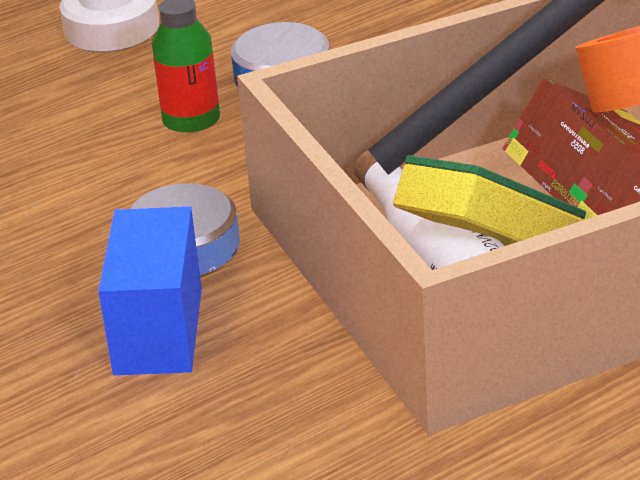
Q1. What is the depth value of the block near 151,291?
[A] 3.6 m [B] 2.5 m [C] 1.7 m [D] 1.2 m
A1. [D]

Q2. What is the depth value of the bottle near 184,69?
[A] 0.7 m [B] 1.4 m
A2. [B]

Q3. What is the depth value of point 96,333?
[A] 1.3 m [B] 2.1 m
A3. [A]

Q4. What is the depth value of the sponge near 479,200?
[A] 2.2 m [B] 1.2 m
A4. [B]

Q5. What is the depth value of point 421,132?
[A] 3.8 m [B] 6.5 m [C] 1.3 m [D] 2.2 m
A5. [C]

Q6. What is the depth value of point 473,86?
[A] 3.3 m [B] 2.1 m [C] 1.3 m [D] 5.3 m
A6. [C]

